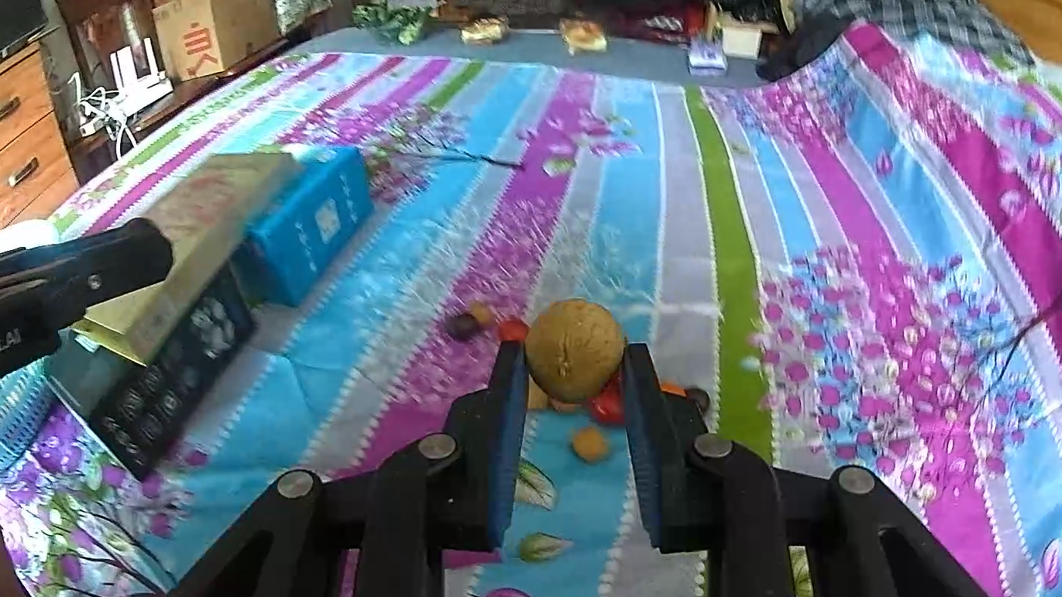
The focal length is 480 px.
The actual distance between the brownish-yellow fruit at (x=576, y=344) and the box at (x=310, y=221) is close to 38.4 cm.
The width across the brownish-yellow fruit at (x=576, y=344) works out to 2.4 cm.
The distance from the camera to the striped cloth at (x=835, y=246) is 51.1 cm.
